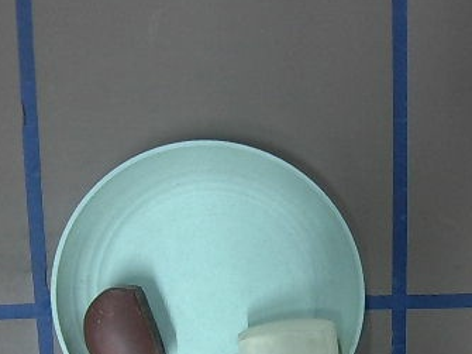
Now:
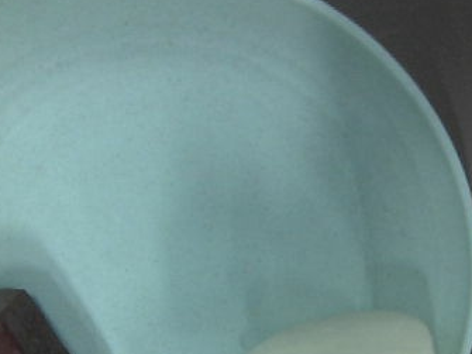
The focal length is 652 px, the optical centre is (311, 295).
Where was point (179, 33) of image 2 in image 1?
[233, 176]
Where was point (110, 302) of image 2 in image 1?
[180, 300]
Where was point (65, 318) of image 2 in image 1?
[156, 305]
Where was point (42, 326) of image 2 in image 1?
[146, 305]
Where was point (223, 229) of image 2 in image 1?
[241, 269]
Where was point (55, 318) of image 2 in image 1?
[151, 304]
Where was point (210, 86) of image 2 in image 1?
[244, 201]
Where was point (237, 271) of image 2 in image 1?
[245, 291]
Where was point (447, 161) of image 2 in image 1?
[349, 244]
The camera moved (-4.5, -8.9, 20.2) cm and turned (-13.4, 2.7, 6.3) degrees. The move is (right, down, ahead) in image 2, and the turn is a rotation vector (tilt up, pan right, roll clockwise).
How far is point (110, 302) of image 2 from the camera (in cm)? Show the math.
Same point in image 1: (180, 300)
Lens distortion: small
Without the rotation = (180, 300) rotated by (13.4, -2.7, -6.3) degrees = (137, 161)
Shift in y = 161 − 302 = -141 px
Pixels from centre = 161 − 295 = -134 px
Depth = (focal length × move down − pixels from centre × move ahead) ÷ shift = (652 × (-8.9) − (-134) × 20.2) ÷ (-141) = (-5802.8 − (-2706.8)) ÷ (-141) = -3096 ÷ (-141) = 22.0 cm
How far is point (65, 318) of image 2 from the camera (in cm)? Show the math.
Same point in image 1: (156, 305)
Lens distortion: small
Without the rotation = (156, 305) rotated by (13.4, -2.7, -6.3) degrees = (113, 169)
Shift in y = 169 − 318 = -149 px
Pixels from centre = 169 − 295 = -126 px
Depth = (focal length × move down − pixels from centre × move ahead) ÷ shift = (652 × (-8.9) − (-126) × 20.2) ÷ (-149) = (-5802.8 − (-2545.2)) ÷ (-149) = -3257.6 ÷ (-149) = 21.9 cm
